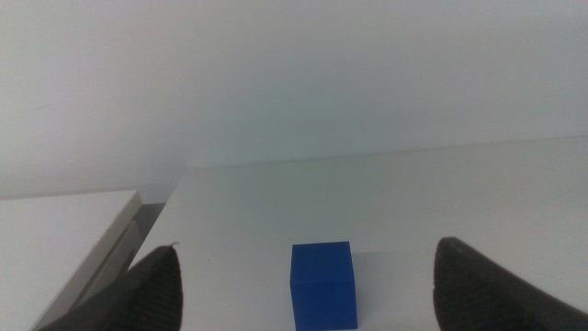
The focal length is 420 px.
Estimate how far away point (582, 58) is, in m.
0.56
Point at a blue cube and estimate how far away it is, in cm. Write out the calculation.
Location: (322, 283)
Edge pixels: (291, 289), (355, 284)
Span in pixels = √((355 - 291)² + (289 - 284)²) = 64 px
Actual span ≈ 4.8 cm
Distance = focal length × actual span / span in pixels = 420 × 4.8 / 64 = 31.5 cm
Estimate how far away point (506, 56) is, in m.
0.56
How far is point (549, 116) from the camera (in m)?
0.60
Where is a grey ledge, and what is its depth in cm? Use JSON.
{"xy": [101, 248], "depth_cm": 48.4}
